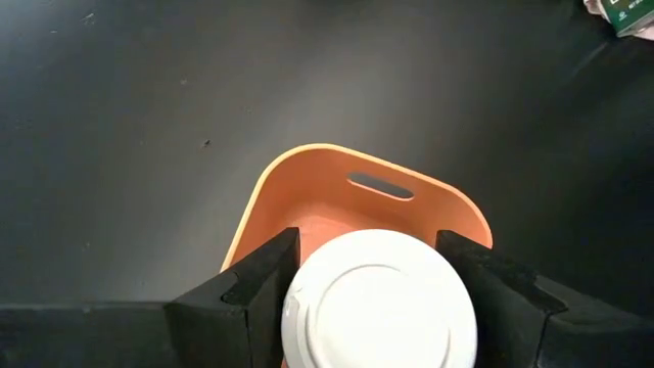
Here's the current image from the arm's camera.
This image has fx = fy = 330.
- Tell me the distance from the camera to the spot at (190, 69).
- roughly 21.0 centimetres
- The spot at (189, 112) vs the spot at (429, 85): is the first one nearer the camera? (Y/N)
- Y
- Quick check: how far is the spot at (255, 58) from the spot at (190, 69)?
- roughly 4.2 centimetres
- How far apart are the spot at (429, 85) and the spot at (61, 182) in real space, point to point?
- roughly 23.8 centimetres
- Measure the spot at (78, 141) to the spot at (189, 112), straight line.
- roughly 6.2 centimetres
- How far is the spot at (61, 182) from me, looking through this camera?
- roughly 17.7 centimetres
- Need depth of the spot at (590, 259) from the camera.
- roughly 22.1 centimetres
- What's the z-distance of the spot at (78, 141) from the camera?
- roughly 18.5 centimetres
